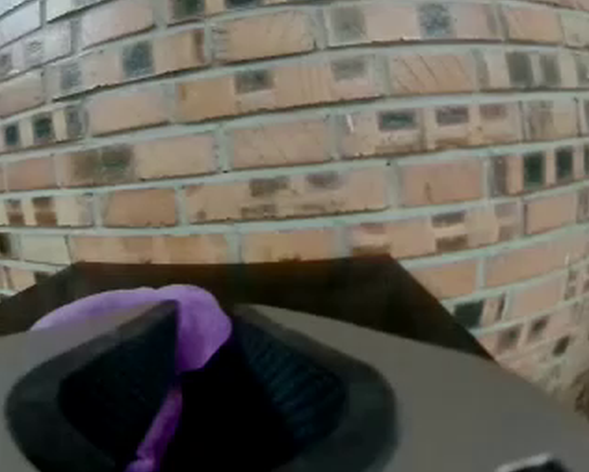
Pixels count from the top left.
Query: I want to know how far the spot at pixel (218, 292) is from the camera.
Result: roughly 8.9 inches
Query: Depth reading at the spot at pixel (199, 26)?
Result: roughly 9.6 inches
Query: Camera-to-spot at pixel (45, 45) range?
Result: roughly 8.8 inches
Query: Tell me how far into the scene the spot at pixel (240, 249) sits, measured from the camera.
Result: roughly 13.0 inches
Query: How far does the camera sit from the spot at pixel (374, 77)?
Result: roughly 11.0 inches
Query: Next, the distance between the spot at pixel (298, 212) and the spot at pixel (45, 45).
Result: roughly 16.6 inches
